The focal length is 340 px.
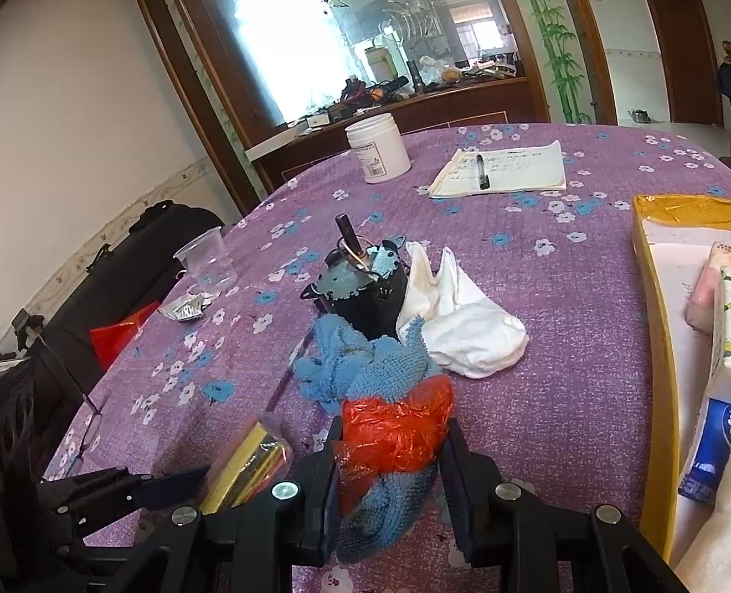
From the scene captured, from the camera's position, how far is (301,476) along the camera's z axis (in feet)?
0.270

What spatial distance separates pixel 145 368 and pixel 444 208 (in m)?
0.418

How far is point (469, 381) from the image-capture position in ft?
0.582

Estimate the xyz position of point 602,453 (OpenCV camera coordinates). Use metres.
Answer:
(0.106, 0.068, 0.112)

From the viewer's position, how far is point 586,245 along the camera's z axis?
231 mm

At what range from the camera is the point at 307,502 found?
7.2 centimetres

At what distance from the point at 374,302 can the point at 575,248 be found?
0.562ft

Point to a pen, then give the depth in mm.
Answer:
(482, 173), 418 mm

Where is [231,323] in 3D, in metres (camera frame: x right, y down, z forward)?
(-0.144, 0.026, 0.345)

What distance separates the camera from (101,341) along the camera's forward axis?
832 millimetres

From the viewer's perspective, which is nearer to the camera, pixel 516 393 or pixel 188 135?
pixel 516 393

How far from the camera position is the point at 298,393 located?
0.728 feet

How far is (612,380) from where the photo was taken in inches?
5.46

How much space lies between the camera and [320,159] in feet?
4.384

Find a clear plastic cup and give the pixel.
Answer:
[209, 258]

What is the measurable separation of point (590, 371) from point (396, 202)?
1.134 ft

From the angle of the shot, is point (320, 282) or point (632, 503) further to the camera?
point (320, 282)

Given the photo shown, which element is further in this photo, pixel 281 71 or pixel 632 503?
pixel 281 71

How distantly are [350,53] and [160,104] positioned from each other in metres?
1.088

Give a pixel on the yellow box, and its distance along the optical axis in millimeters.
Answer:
(656, 342), 117 millimeters

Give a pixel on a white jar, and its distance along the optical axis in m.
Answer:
[380,150], 0.519 m
